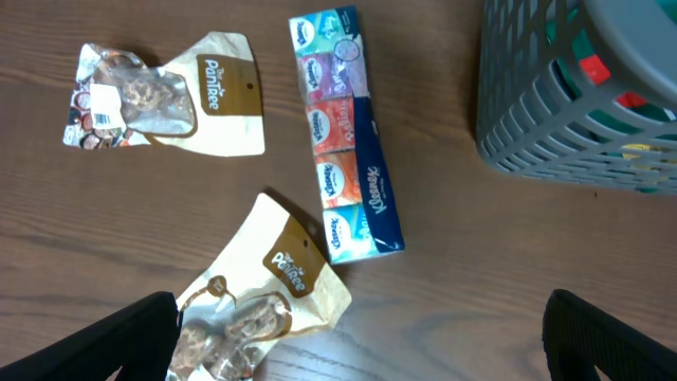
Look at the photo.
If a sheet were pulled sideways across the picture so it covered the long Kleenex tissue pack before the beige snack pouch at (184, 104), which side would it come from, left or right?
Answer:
right
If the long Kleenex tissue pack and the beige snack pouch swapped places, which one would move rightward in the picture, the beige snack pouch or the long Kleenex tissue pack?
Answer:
the beige snack pouch
